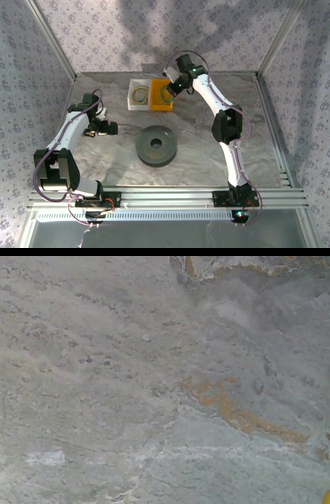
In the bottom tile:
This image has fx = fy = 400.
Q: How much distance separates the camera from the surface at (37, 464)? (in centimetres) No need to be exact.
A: 19 centimetres
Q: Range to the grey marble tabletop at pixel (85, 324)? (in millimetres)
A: 174 millimetres
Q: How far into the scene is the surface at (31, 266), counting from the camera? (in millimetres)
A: 162 millimetres
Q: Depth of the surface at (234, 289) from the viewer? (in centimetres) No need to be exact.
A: 18 centimetres
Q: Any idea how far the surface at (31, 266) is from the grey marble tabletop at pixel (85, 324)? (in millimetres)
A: 34 millimetres
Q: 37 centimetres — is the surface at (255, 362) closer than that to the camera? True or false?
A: true
